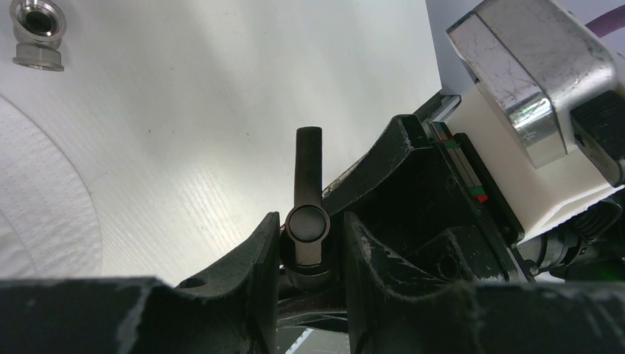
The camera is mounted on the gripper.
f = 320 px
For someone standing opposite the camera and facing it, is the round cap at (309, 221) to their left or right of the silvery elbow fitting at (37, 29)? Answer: left
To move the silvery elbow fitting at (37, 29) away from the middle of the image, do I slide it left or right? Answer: left
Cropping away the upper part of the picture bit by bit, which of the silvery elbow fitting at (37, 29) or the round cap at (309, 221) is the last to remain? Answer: the round cap
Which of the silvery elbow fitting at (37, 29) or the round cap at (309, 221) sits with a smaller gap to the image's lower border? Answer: the round cap
